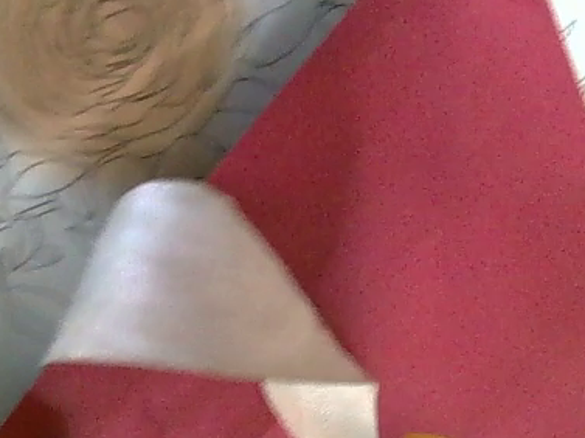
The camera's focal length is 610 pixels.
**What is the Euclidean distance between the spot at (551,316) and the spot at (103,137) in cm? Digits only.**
11.3

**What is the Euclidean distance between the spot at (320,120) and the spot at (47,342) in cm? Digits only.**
6.0

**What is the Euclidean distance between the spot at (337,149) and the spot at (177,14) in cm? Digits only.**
3.1

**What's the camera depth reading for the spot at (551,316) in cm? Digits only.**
14.9

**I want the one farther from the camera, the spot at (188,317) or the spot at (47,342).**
spot at (47,342)

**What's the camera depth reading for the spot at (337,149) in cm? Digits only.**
9.7

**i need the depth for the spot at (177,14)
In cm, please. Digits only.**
8.6

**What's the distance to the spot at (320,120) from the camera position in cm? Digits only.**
9.2

